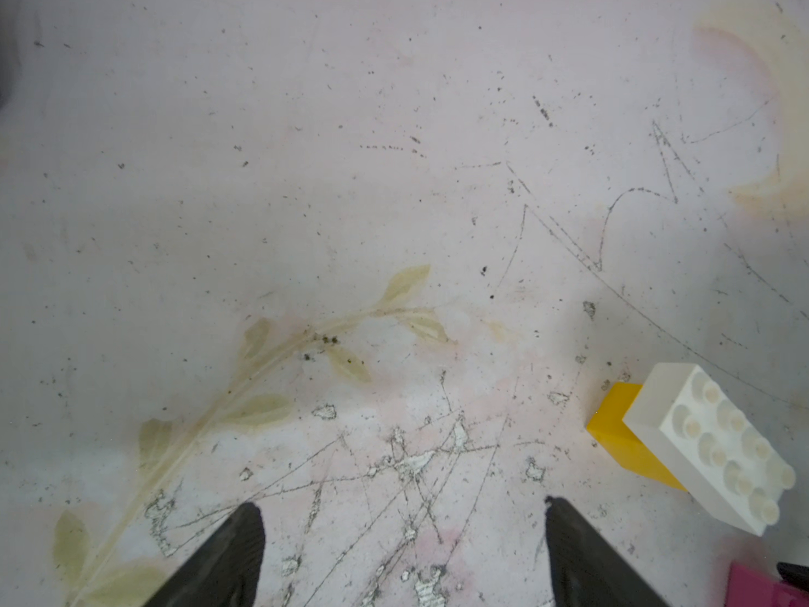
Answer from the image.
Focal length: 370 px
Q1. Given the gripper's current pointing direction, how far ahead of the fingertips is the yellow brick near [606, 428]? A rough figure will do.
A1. 3 in

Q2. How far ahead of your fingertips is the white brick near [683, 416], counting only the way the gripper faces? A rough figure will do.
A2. 2 in

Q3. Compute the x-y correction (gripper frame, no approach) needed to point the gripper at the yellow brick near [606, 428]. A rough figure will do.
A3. right by 4 in, down by 2 in

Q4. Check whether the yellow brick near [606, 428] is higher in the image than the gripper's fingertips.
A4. yes

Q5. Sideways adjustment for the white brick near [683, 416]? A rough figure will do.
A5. right by 4 in

